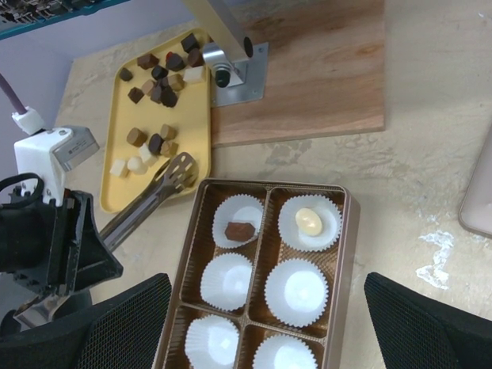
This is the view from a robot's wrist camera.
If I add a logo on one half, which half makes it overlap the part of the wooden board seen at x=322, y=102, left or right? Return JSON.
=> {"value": "right"}
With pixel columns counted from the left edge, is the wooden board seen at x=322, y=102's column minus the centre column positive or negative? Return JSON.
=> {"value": "positive"}
